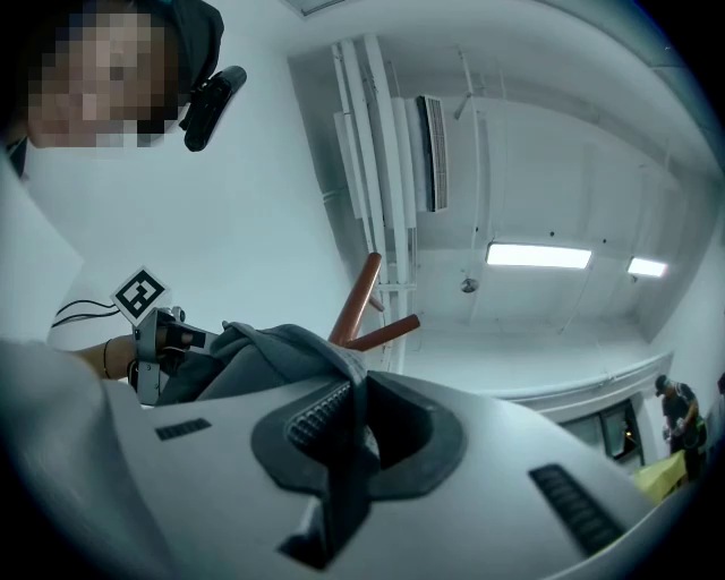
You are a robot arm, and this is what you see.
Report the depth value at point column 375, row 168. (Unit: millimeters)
about 987 mm
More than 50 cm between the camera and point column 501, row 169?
yes
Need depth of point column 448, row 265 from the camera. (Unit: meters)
about 1.782 m
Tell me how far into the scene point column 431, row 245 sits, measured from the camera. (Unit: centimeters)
about 170.9 cm
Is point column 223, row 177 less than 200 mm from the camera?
no
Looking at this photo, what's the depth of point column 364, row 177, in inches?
about 41.0 in
